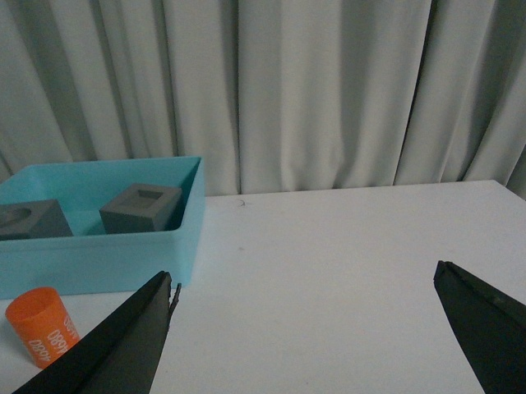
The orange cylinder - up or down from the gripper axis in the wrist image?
down
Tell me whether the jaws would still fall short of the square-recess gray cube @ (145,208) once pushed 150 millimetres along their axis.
yes
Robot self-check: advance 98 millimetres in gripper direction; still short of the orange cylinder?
yes
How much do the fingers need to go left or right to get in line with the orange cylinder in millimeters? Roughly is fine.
237 millimetres to the left
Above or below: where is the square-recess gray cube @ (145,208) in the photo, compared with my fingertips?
above
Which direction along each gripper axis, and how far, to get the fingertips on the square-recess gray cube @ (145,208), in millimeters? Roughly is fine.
185 millimetres to the left, then 183 millimetres down, then 337 millimetres forward
